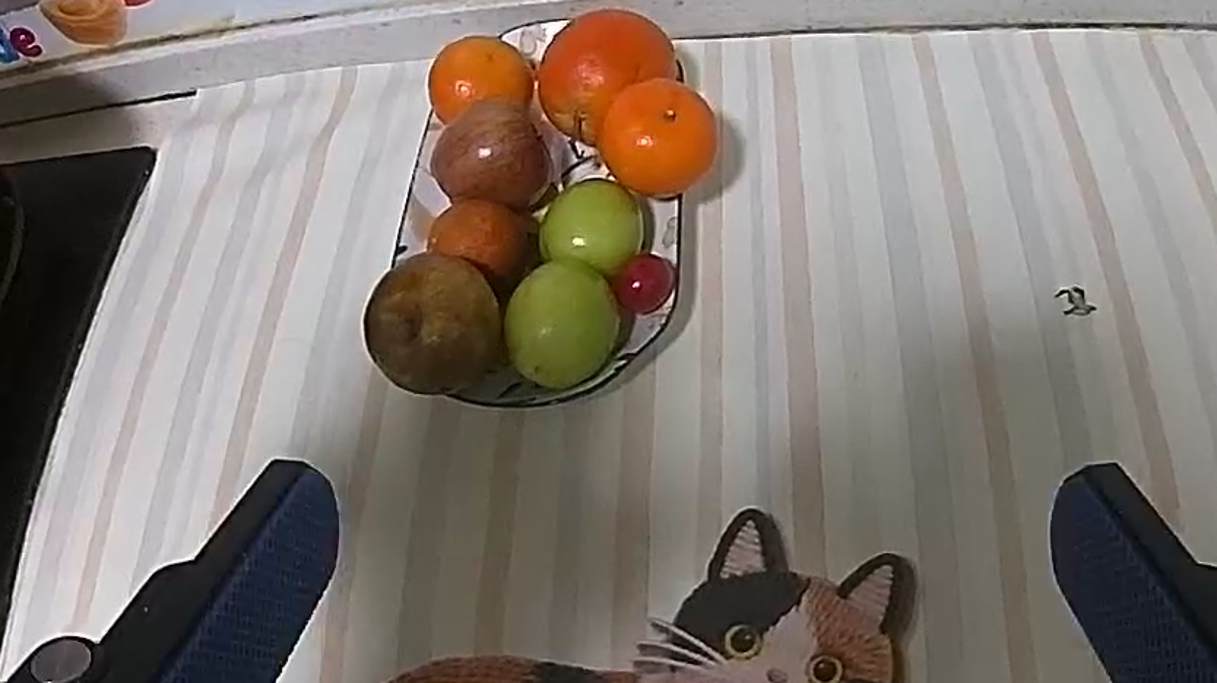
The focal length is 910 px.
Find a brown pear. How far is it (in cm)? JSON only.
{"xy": [436, 323], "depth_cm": 38.5}
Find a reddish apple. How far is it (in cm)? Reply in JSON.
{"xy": [490, 155], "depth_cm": 46.8}
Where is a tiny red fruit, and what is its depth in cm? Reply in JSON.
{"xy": [643, 285], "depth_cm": 43.7}
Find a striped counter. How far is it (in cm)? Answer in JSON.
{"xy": [986, 337], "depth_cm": 44.9}
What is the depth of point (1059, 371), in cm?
43.3
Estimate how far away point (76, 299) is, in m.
0.505
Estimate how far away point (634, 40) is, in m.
0.499
